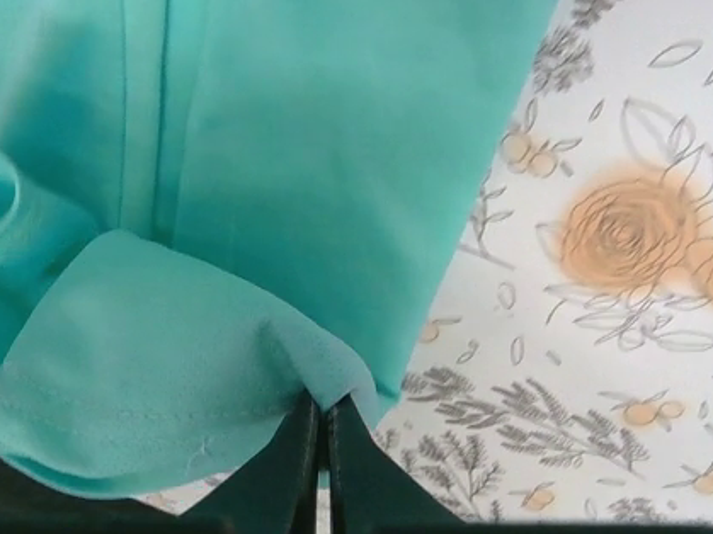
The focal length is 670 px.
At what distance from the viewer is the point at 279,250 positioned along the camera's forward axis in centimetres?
23.2

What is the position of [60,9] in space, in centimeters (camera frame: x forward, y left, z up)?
(20.7, 9.1, 7.9)

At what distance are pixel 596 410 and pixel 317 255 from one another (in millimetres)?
126

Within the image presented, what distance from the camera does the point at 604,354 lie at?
247 mm

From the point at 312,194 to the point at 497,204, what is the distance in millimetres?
61

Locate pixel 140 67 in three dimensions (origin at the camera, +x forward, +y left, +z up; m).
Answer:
(0.211, 0.068, 0.062)

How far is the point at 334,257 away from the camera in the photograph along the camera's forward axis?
0.756ft

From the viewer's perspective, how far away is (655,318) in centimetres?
23.6

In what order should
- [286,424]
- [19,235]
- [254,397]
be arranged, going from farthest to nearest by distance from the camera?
[19,235]
[254,397]
[286,424]

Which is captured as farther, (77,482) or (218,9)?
(218,9)

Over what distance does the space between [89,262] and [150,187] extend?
0.220 feet

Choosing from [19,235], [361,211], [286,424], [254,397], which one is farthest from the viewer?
[361,211]

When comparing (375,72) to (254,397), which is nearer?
(254,397)

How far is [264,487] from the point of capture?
0.087m

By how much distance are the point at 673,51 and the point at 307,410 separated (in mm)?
148

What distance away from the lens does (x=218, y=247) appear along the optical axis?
0.771 feet

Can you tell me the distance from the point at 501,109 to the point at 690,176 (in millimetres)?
62

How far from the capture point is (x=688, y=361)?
243 millimetres

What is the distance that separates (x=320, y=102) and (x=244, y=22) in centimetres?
3.2

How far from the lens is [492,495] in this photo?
0.292 meters

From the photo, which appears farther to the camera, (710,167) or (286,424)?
(710,167)

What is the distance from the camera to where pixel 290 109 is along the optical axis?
21.0 centimetres

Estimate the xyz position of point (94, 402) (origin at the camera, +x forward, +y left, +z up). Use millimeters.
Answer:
(160, 65, -33)
